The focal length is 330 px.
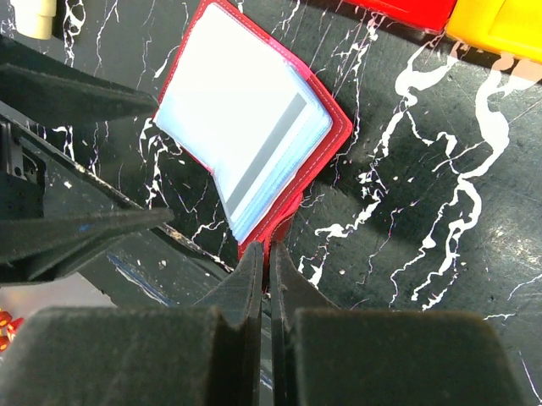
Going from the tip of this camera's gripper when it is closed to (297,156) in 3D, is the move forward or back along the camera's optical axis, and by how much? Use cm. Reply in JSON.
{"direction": "forward", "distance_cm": 2.3}

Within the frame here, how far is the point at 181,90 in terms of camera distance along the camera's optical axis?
0.754 ft

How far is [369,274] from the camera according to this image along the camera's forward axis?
0.22m

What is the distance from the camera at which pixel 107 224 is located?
0.547 feet

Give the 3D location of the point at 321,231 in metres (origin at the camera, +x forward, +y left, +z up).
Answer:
(0.227, -0.034, -0.017)

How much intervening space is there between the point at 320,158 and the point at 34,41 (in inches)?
12.83

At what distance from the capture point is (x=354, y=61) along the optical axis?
188 mm

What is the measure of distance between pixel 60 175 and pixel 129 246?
0.386 feet

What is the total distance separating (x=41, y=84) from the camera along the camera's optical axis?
0.17m

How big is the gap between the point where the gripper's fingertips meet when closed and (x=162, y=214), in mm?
73

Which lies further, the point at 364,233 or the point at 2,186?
the point at 364,233

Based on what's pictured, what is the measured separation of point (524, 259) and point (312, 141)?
0.426 feet

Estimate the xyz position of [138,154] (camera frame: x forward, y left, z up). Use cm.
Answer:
(29.1, 11.7, 4.6)

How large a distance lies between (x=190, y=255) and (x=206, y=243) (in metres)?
0.03

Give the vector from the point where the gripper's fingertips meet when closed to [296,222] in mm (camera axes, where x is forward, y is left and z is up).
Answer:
(86, -19, 9)

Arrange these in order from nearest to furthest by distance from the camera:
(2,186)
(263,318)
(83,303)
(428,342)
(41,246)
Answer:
(428,342), (263,318), (41,246), (2,186), (83,303)

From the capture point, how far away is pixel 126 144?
11.60 inches

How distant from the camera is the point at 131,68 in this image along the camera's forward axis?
268mm

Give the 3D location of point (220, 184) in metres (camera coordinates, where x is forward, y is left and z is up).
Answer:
(0.222, 0.034, 0.014)

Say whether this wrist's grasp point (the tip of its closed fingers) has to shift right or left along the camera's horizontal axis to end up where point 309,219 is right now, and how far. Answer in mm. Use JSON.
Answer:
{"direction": "right", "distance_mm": 28}

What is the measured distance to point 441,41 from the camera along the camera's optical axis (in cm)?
16.7

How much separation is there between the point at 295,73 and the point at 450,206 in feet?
0.38

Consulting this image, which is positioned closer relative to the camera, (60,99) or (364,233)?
(60,99)

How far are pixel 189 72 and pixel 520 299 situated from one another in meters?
0.24

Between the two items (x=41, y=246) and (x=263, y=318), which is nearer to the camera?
(x=263, y=318)

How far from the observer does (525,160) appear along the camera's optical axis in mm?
164

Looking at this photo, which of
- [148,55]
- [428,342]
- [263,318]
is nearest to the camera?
[428,342]
